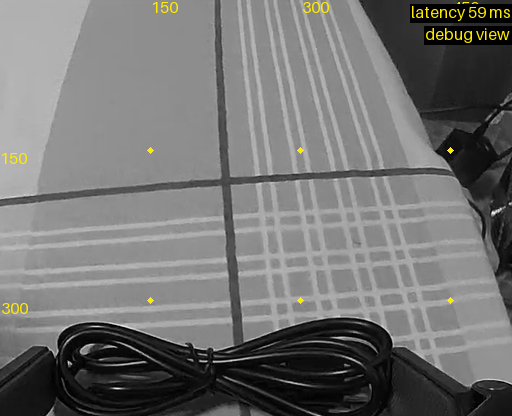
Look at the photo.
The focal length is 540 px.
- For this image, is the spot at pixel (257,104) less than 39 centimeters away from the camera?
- yes
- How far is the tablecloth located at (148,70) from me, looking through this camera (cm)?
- 25.1 centimeters
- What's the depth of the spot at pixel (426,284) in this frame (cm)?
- 17.9 centimeters
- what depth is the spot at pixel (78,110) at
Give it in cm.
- 23.4 centimeters
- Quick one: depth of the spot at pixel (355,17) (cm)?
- 28.0 centimeters
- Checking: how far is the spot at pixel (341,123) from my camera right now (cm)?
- 22.7 centimeters
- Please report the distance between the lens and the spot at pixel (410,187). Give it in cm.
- 20.6 centimeters
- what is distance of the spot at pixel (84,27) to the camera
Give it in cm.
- 27.8 centimeters
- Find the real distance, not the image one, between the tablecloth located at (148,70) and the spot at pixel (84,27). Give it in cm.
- 6.1 centimeters
